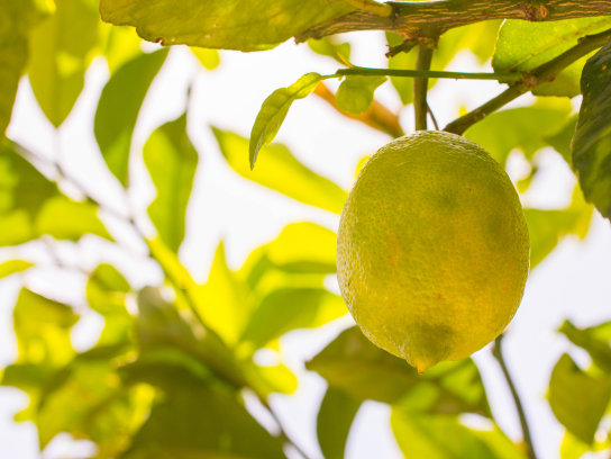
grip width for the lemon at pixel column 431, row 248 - 0.072 m
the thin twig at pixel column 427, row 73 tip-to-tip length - 0.064 m
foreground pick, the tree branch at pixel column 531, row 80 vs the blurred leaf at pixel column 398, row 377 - the tree branch
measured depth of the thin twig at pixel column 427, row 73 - 0.336 m
